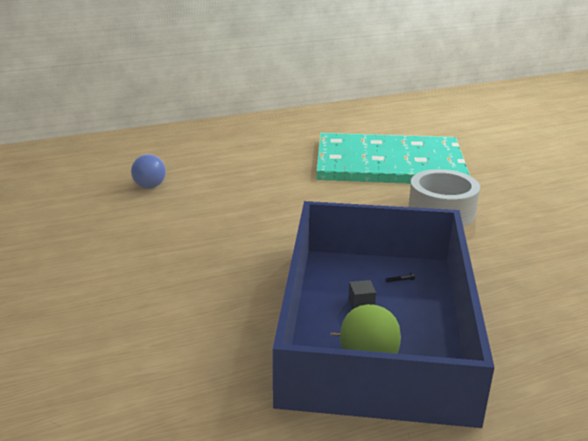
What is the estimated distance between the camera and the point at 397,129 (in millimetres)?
1310

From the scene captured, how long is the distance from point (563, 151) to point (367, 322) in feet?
2.373

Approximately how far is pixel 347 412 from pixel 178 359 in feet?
0.634

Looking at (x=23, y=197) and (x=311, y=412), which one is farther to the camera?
(x=23, y=197)

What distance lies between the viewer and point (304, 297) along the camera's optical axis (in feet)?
2.677

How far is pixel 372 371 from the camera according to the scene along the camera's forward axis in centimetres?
62.0

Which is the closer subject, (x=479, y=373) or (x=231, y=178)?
(x=479, y=373)

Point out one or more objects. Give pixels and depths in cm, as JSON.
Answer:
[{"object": "book", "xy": [385, 157], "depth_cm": 115.3}, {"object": "ball", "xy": [148, 171], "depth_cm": 104.2}, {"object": "block", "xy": [361, 293], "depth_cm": 77.9}]

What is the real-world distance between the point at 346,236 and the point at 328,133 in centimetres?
40.0

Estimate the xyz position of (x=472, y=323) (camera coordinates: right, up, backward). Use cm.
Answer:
(17.9, -10.3, -67.8)

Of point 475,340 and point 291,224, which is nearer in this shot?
point 475,340

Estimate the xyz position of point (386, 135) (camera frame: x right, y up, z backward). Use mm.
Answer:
(170, 157, -1241)

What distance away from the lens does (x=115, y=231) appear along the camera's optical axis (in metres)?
0.956

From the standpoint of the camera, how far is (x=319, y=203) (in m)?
0.876

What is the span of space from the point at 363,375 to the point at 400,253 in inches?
11.76

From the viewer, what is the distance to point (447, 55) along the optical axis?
4.941 ft

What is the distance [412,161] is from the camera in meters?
1.138

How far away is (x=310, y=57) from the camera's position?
138.4cm
